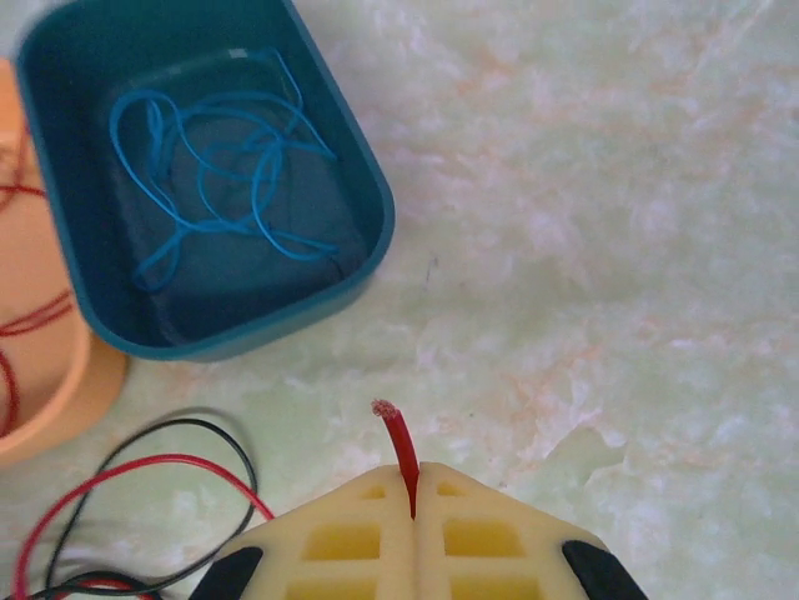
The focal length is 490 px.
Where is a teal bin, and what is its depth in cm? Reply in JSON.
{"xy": [234, 294], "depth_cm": 30.2}
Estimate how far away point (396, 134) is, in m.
0.347
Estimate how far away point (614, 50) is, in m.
0.376
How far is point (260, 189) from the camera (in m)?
0.325
